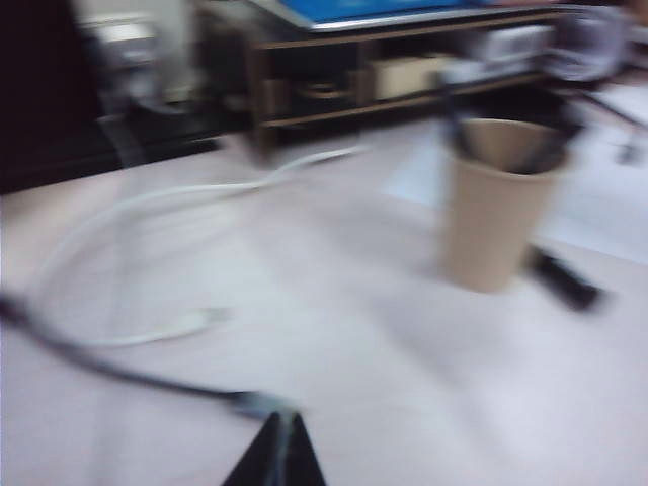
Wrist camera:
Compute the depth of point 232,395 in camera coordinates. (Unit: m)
0.228 metres

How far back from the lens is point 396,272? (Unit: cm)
31.6 centimetres

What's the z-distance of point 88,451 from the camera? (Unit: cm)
21.2 centimetres

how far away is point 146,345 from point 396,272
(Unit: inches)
6.4 inches

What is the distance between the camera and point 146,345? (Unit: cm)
26.1 centimetres

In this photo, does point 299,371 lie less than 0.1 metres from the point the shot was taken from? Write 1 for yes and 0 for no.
0

